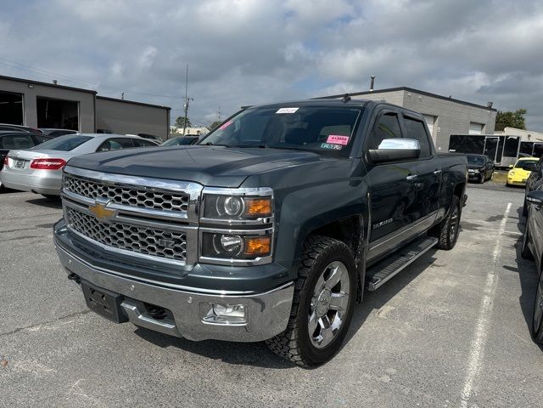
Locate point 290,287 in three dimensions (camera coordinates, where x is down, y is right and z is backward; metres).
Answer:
(0.49, 0.11, -2.45)

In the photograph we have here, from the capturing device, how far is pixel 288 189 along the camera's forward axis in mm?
2463

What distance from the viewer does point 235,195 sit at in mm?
2236

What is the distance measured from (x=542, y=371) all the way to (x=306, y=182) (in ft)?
7.30

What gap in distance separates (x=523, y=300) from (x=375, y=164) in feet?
8.28

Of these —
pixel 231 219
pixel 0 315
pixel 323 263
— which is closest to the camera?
pixel 231 219

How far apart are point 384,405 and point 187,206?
66.6 inches

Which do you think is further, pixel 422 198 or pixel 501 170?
pixel 501 170

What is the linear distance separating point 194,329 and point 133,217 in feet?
2.45

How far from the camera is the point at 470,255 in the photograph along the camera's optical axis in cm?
636

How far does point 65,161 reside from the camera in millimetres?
8219

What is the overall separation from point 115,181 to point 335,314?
1767 millimetres

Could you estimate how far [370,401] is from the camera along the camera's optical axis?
2.60 meters

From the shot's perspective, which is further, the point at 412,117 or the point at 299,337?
the point at 412,117

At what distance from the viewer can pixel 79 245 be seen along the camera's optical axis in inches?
114

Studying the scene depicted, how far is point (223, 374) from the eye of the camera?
2.83m

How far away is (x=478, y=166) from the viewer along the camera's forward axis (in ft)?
71.8

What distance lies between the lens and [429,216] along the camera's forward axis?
4.96 m

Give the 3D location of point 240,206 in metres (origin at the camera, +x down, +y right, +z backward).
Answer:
(0.02, -0.17, -2.25)

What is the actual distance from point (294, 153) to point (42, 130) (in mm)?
21656

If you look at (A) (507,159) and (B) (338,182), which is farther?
(A) (507,159)

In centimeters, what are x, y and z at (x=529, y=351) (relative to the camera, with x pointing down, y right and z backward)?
(116, 204, -333)

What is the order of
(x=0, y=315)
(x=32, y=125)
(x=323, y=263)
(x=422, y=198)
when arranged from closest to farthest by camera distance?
(x=323, y=263) < (x=0, y=315) < (x=422, y=198) < (x=32, y=125)
